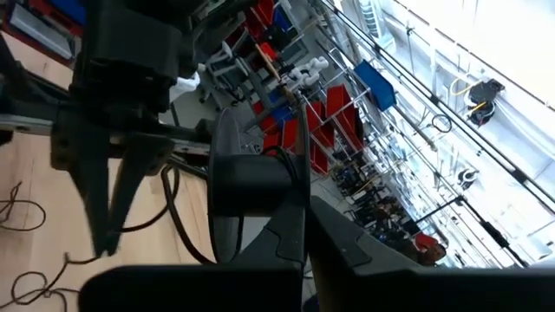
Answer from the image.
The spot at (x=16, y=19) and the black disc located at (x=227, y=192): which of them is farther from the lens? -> spot at (x=16, y=19)
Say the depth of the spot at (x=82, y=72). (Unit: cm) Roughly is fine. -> 18
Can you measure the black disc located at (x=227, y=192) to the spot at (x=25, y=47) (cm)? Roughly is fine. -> 73
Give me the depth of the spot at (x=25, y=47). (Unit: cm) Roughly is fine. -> 58
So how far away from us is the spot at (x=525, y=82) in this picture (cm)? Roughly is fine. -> 322
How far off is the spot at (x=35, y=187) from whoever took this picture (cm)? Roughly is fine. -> 43
